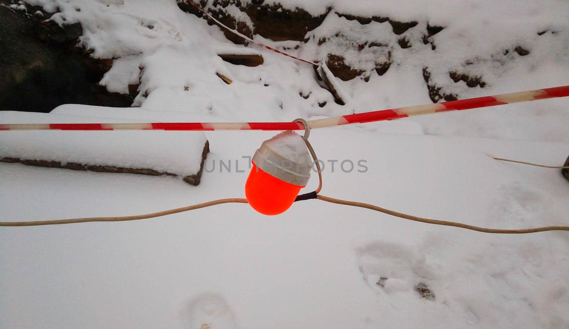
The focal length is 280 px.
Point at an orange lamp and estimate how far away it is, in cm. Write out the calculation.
Position in the image: (277, 173)
Opposite edges: (260, 213), (296, 133)
Size in the image = √((296 − 260)² + (213 − 133)²) = 88 px
Real size ≈ 20.1 cm
Distance = focal length × real size ÷ size in the image = 280 × 20.1 ÷ 88 = 64.0 cm
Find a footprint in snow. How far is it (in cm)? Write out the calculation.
Position in the image: (394, 269)
Opposite edges: (356, 251), (434, 293)
Size in the image = √((434 − 356)² + (293 − 251)²) = 89 px
Real size ≈ 30.8 cm
Distance = focal length × real size ÷ size in the image = 280 × 30.8 ÷ 89 = 96.9 cm
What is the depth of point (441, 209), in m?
1.184
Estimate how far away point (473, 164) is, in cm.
141.3
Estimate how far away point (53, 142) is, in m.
1.125
